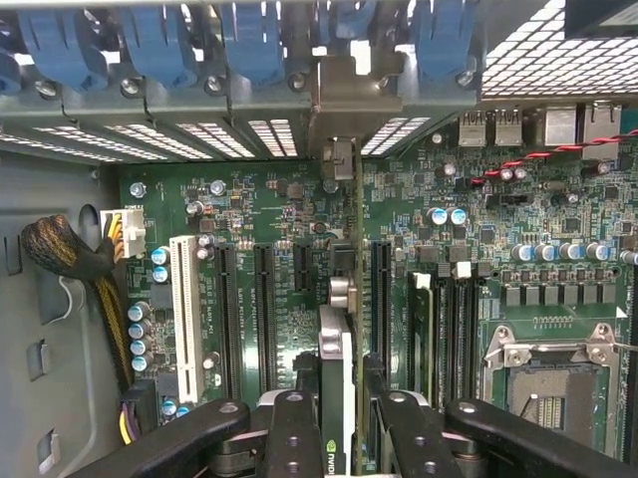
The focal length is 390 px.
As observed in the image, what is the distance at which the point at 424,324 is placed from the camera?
0.193 m

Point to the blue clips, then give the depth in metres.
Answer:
[248,41], 0.081 metres

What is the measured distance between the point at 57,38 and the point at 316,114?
0.057m

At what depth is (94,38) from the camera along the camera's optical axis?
86mm

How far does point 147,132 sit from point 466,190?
6.14 inches

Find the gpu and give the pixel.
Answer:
(338, 350)

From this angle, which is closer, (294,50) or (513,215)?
(294,50)

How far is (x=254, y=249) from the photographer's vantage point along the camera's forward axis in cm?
20.5

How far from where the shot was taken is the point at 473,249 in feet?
0.685

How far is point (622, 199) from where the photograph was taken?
20.8 centimetres

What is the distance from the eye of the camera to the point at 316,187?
0.205m

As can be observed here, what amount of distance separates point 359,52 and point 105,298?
0.166m

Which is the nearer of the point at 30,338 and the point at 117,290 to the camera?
the point at 30,338

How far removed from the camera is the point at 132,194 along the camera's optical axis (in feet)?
0.667

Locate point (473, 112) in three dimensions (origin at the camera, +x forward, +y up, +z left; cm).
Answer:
(18.5, 6.3, -7.3)

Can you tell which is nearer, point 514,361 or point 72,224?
point 72,224

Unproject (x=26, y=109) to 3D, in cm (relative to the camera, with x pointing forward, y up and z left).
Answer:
(9.4, 3.3, 7.1)

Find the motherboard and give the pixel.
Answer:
(278,210)

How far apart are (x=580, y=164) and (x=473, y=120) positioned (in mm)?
68

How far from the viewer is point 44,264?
0.139 meters
